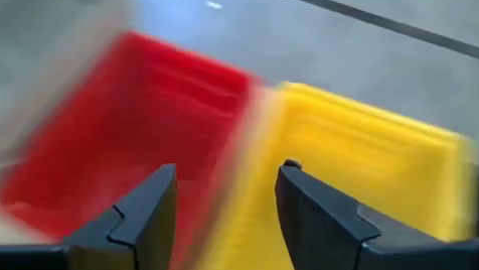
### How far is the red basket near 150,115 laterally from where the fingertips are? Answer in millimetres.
53mm to the left.

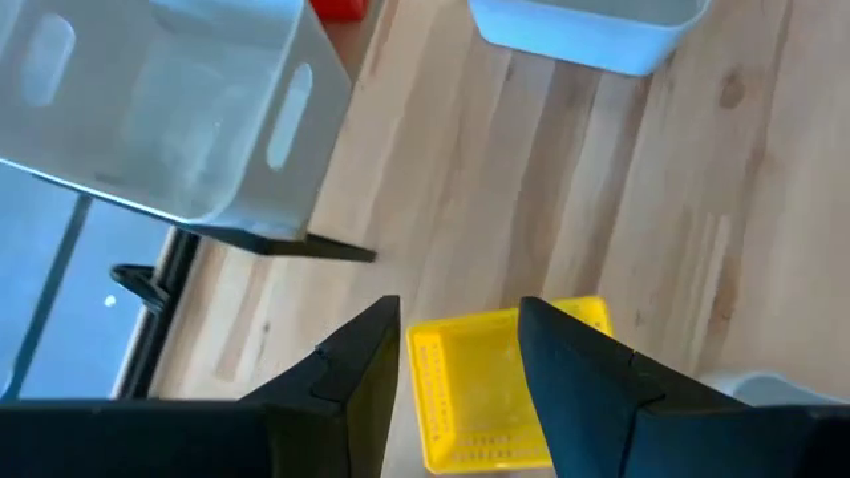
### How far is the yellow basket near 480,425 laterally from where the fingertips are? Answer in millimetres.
34mm to the right.

